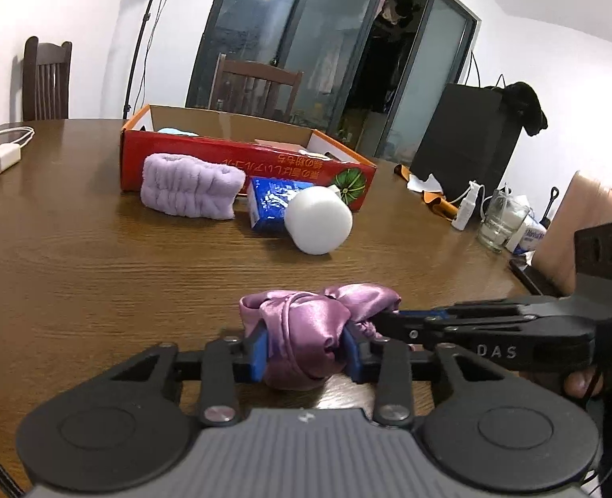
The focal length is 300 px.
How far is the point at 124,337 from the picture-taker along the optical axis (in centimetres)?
14.5

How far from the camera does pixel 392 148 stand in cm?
261.5

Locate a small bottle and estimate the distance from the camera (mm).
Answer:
(464, 207), 506 mm

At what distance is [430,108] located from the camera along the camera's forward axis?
2.454 meters

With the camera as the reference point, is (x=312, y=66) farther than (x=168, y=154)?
Yes

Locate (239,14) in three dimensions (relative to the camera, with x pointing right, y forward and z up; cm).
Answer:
(-45.1, 152.9, 159.5)

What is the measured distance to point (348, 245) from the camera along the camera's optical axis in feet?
1.064

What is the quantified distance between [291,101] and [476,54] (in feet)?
7.663

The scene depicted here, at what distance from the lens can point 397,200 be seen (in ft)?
1.821

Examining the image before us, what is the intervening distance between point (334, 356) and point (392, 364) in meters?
0.049

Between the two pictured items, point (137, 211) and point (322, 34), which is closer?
point (137, 211)

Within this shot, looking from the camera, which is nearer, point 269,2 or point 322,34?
point 269,2

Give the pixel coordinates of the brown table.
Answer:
(89, 266)

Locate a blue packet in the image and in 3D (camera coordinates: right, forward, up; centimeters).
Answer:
(271, 202), at (-3.3, 28.0, 4.4)

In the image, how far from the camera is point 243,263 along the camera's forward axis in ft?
0.793

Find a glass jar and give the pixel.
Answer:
[500, 223]

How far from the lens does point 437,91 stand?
236.8cm

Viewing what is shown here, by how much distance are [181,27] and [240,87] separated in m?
0.625

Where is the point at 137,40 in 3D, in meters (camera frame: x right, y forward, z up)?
(-0.943, 1.160, 1.172)

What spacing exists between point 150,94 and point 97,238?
6.006 ft

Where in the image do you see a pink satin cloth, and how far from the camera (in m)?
(309, 326), 0.130 m

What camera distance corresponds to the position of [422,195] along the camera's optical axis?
0.668m

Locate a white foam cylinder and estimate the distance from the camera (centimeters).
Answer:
(317, 219), 26.0 centimeters
